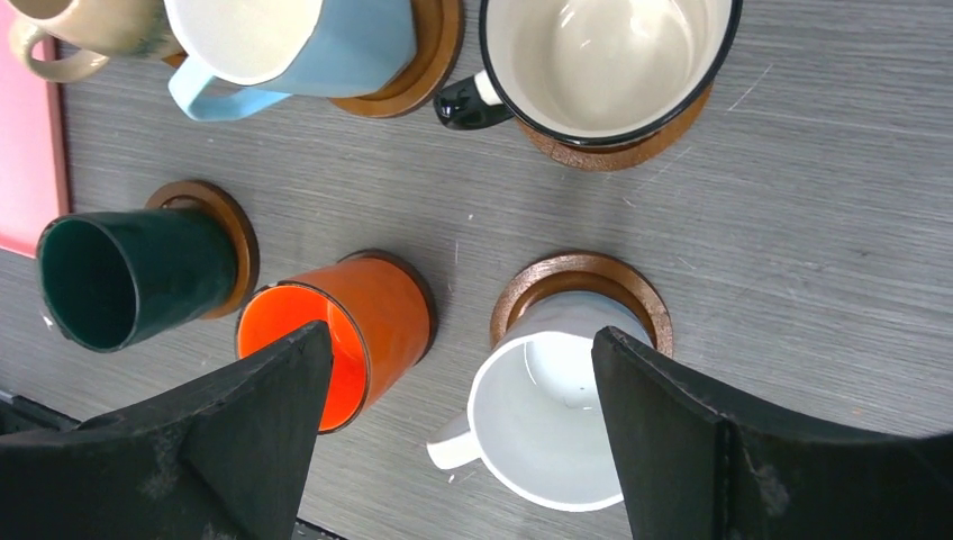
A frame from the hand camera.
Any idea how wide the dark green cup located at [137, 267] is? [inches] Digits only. 3.2
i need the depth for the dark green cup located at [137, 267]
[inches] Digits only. 11.4
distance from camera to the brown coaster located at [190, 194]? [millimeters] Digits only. 362
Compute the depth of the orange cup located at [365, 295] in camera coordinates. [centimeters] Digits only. 26.4
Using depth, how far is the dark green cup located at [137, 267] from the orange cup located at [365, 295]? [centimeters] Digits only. 14.6
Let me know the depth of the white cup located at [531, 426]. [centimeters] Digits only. 26.7
